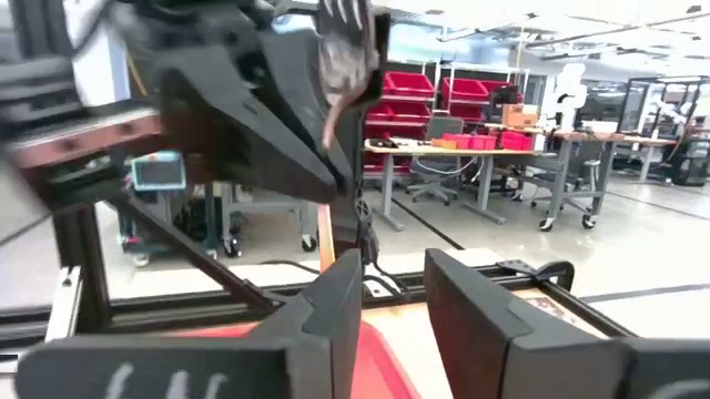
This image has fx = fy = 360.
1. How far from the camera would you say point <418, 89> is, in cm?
About 411.0 cm.
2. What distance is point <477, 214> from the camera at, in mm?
Somewhere near 3608 mm.
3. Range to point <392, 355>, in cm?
The camera is 43.5 cm from point <392, 355>.
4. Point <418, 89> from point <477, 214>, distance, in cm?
approx 158.7 cm
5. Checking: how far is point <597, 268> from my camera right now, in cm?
Approximately 254.7 cm.
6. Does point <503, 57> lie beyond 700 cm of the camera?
No
